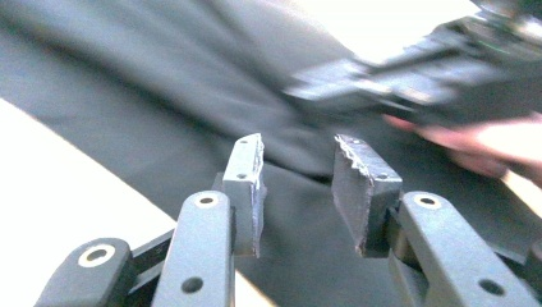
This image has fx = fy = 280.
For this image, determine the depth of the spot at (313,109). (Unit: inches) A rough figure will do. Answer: About 7 inches.
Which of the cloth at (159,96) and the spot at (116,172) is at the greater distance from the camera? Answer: The cloth at (159,96) sits farther back.
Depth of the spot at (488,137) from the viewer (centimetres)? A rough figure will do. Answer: The depth is 13 centimetres.
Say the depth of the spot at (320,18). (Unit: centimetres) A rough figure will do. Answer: Depth: 25 centimetres.
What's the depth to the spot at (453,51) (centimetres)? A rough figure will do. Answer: I'd say 15 centimetres.
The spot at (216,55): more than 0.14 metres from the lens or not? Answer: Yep
